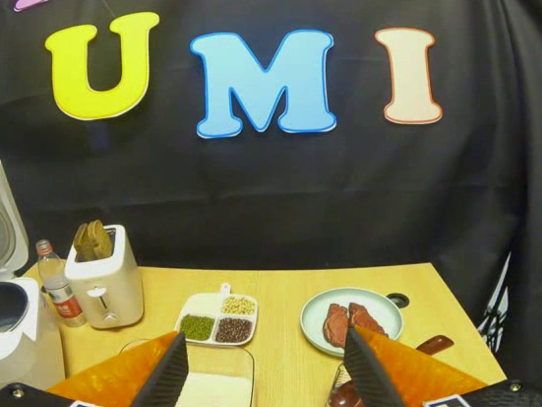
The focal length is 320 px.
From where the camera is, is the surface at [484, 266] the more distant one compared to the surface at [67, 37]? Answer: Yes
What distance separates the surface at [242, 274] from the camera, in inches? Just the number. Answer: 29.6
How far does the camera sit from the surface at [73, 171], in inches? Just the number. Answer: 29.1
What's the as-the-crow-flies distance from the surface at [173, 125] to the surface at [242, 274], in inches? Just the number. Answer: 17.5
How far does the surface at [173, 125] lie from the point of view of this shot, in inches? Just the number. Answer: 28.8
